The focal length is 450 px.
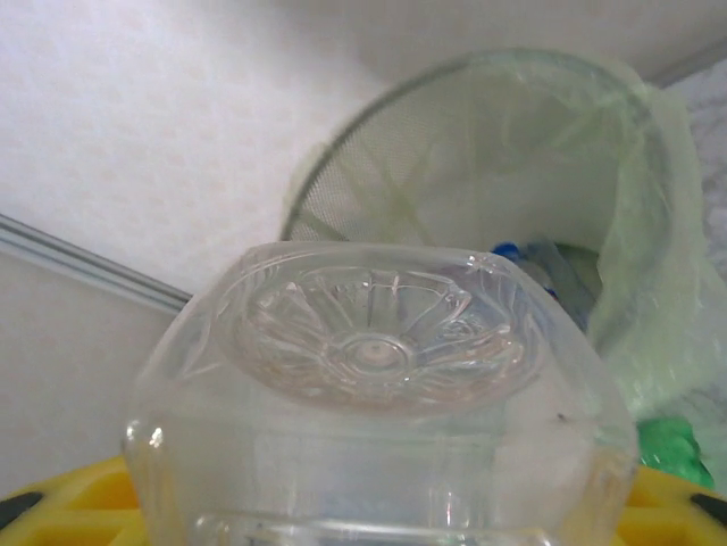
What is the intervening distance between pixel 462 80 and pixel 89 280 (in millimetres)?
729

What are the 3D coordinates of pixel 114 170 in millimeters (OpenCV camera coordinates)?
(-339, -145, 605)

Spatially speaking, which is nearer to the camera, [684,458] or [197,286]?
[684,458]

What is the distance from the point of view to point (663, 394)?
18.9cm

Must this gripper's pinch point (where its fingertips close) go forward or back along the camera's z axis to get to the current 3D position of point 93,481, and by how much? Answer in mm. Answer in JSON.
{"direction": "back", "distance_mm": 26}

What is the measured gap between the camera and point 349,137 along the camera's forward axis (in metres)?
0.367

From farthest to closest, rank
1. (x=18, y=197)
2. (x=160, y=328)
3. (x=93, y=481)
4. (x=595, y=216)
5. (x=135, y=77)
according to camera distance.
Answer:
1. (x=160, y=328)
2. (x=18, y=197)
3. (x=135, y=77)
4. (x=595, y=216)
5. (x=93, y=481)

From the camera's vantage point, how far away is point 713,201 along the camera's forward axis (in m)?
0.447

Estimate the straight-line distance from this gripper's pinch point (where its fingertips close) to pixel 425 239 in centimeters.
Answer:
39.0

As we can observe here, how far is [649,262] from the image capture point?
188mm

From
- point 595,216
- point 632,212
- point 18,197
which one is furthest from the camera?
point 18,197

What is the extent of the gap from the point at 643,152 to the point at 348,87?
0.382 meters

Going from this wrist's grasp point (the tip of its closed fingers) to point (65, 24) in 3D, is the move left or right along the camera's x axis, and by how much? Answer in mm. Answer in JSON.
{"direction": "left", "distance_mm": 292}

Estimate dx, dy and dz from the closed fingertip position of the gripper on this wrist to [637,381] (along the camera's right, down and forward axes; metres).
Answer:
(0.115, 0.008, 0.093)

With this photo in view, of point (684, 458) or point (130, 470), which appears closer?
point (130, 470)

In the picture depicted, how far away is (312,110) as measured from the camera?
54.9 centimetres

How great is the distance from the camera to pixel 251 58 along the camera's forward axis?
1.581ft

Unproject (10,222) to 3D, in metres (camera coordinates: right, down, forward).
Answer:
(-0.538, -0.083, 0.676)

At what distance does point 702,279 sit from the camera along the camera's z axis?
0.183m

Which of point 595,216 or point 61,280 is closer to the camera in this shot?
point 595,216

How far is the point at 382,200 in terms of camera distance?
41.3 centimetres

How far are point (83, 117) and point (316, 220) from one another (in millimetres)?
359

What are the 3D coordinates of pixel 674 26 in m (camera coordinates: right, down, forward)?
(0.350, -0.281, 0.499)

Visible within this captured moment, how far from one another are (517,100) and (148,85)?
0.406 meters

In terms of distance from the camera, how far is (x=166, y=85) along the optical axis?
1.642ft

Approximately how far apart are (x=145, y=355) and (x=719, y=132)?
91.0 centimetres

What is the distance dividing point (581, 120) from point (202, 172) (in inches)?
19.69
